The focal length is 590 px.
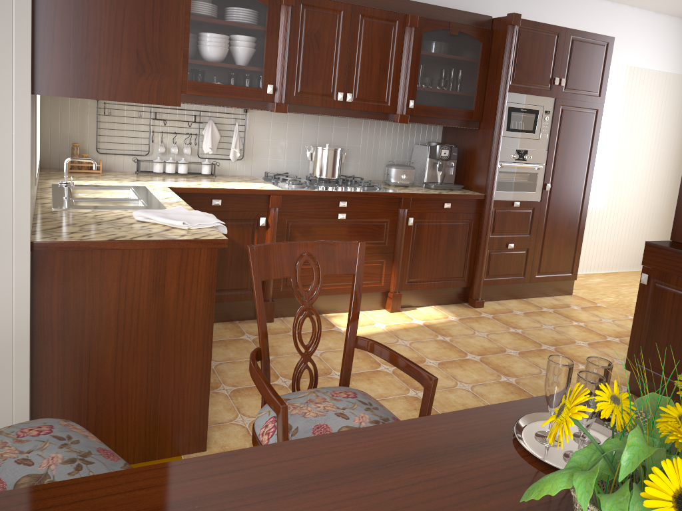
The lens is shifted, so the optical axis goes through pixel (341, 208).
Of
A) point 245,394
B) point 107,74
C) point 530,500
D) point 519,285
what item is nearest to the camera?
point 530,500

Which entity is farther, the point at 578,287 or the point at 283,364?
the point at 578,287

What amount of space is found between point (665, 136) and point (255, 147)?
414 cm

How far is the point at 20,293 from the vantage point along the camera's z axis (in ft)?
5.74

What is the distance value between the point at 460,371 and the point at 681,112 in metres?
4.22

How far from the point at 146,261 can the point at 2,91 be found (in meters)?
0.67

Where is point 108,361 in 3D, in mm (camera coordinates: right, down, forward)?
(-777, 513, 1971)

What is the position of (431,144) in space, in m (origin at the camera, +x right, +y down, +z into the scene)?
(0.65, -0.46, 4.26)

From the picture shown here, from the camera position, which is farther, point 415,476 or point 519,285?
point 519,285

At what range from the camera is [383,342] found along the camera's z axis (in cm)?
340

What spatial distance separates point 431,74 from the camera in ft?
12.8

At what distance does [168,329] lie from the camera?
2.04 metres

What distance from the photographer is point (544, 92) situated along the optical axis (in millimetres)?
4218

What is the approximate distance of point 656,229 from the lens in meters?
5.93

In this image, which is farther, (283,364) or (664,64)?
(664,64)

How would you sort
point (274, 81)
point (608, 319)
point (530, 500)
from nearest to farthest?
point (530, 500) → point (274, 81) → point (608, 319)

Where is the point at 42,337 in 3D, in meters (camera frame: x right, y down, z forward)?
(-0.95, 0.41, 1.87)

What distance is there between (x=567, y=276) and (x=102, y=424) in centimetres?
373

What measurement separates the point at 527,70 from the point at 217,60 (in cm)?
216

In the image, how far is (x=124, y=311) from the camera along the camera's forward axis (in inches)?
77.3

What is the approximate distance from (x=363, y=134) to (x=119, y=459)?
132 inches

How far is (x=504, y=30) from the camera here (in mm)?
3971

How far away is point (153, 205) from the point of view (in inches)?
99.6
